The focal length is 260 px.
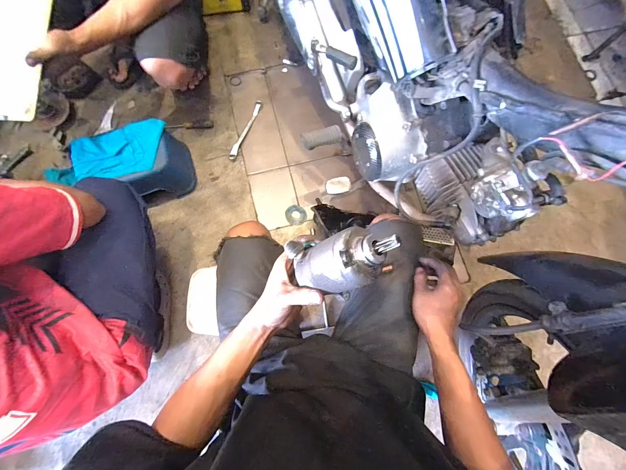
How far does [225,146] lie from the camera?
37.14 inches

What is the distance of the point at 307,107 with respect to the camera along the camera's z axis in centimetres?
98.6

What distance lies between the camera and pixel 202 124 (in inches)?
37.12

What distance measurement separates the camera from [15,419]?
1.378 ft

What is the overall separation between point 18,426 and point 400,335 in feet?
2.119

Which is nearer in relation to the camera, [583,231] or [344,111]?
[344,111]

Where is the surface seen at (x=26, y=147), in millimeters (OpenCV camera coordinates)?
(-943, -289, 873)

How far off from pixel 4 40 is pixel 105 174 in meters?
0.309

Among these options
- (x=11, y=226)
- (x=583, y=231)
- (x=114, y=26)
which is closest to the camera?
(x=11, y=226)

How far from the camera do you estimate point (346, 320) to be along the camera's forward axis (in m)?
0.527

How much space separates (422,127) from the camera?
0.534 m

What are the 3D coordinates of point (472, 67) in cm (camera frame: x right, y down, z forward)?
(24.6, -25.8, 40.9)

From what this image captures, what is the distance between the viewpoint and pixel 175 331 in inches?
31.74

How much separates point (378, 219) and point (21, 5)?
2.849ft

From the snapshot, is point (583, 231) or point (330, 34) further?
point (583, 231)

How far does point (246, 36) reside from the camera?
3.432ft

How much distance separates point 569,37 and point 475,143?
1.248 metres

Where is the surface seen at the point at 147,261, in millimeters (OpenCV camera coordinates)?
(-388, 63, 623)

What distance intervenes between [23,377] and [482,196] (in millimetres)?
785

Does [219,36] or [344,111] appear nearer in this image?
[344,111]

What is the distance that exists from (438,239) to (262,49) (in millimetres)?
966

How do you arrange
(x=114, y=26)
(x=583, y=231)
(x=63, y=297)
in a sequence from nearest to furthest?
(x=63, y=297), (x=114, y=26), (x=583, y=231)

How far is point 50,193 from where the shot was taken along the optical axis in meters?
0.439
